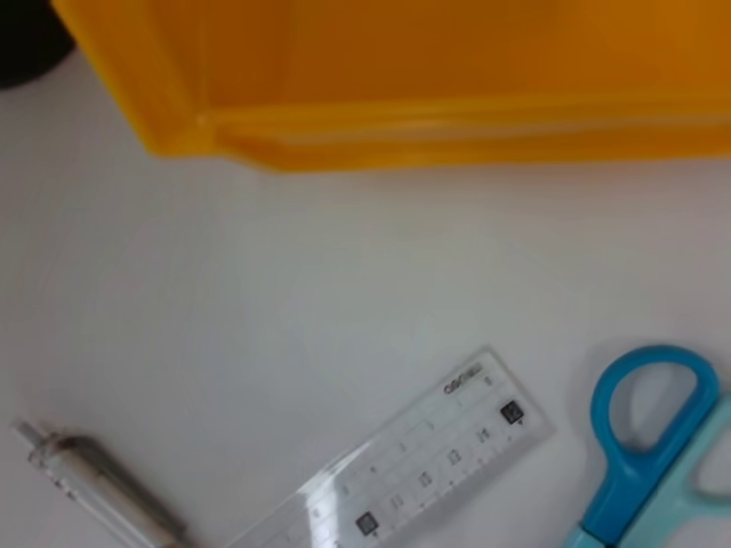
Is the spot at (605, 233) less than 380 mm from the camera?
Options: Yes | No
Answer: Yes
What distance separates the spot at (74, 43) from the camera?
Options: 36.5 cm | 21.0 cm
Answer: 21.0 cm
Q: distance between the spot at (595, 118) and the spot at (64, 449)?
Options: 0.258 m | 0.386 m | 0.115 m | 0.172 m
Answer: 0.172 m
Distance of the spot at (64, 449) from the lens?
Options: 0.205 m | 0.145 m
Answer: 0.205 m
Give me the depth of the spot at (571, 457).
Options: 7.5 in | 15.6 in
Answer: 7.5 in
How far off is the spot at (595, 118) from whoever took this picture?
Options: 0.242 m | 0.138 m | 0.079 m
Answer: 0.138 m
